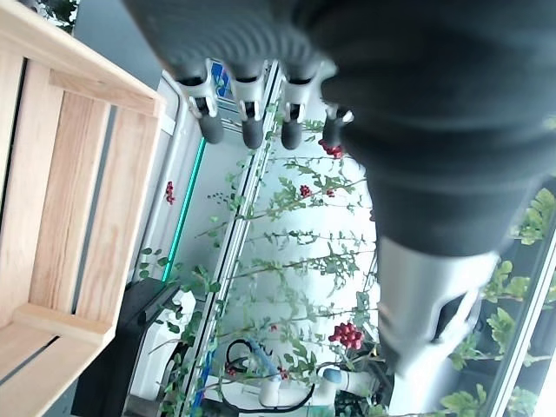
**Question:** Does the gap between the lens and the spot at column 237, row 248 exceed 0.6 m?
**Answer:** yes

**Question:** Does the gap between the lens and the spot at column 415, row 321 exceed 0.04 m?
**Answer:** yes

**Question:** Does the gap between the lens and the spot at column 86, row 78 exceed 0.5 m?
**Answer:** no

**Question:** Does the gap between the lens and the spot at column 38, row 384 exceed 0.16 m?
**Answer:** yes

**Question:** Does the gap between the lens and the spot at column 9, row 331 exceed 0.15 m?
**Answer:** yes

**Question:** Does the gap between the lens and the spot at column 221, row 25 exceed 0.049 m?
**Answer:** yes

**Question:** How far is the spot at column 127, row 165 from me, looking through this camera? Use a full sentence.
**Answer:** The range from the camera to the spot at column 127, row 165 is 0.380 m.

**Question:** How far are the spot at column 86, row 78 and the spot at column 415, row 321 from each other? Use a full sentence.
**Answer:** The real-world distance between the spot at column 86, row 78 and the spot at column 415, row 321 is approximately 0.428 m.

